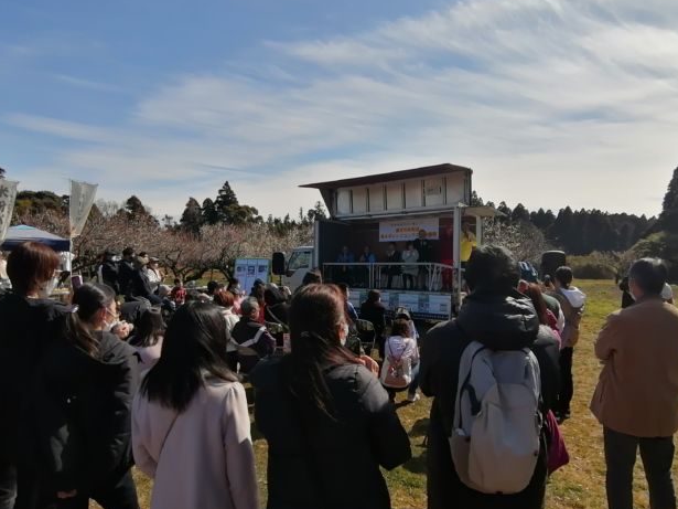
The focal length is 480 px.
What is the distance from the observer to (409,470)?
14.1ft

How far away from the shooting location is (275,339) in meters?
6.52

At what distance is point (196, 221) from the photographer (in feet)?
151

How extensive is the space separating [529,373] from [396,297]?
9071 mm

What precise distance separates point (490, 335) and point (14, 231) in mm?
14994

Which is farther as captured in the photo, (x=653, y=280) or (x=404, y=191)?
(x=404, y=191)

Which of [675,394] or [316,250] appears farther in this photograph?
[316,250]

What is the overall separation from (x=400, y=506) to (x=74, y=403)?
8.42 feet

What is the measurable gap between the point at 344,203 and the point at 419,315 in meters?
3.51

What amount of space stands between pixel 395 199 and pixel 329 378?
32.1ft

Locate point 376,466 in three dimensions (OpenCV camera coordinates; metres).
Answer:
(0.14, 0.81, 1.82)

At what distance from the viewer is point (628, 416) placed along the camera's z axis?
2930 mm

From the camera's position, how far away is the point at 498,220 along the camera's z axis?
124 ft

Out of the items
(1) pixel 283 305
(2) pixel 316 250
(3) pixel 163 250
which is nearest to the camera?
(1) pixel 283 305

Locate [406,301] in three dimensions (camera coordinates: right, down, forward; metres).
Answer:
(1.52, 1.07, 10.75)

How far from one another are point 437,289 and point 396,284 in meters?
1.18

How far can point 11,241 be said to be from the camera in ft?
39.8

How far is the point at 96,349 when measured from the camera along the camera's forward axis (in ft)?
7.73

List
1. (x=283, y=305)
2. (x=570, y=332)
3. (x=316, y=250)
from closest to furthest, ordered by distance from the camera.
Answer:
(x=570, y=332) < (x=283, y=305) < (x=316, y=250)

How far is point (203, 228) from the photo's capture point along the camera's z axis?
130 feet

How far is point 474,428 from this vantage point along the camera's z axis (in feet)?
6.02

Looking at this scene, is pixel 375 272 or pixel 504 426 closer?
pixel 504 426

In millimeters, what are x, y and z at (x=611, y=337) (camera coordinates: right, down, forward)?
(1742, 529, 3016)
